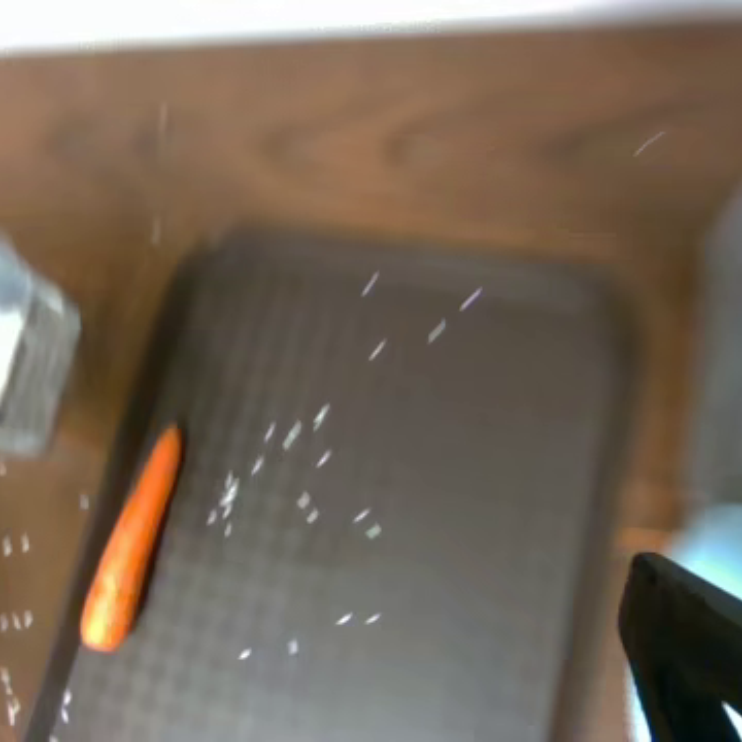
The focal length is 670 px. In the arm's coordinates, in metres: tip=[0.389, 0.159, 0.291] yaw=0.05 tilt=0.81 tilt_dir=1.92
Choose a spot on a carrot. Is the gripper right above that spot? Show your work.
Carrot: pixel (118, 580)
Where the gripper would land: (465, 604)
Gap right in the picture ≈ -0.200 m
Gap up in the picture ≈ 0.013 m
Picture right, in the arm's axes = (cos(yaw), sin(yaw)) = (cos(0.05), sin(0.05)) = (0.999, 0.050)
Picture up, in the arm's axes = (-sin(yaw), cos(yaw)) = (-0.050, 0.999)
Move = gap right · picture right + gap up · picture up = -0.200 · (0.999, 0.050) + 0.013 · (-0.050, 0.999) = (-0.200, 0.003) m
Target = tip + move = (0.389, 0.159) + (-0.200, 0.003) = (0.189, 0.162) m
Distance to move = √((-0.200)² + 0.003²) = 0.200 m
Lined up (within 0.02 m)? 0.200 ≥ 0.02, so no
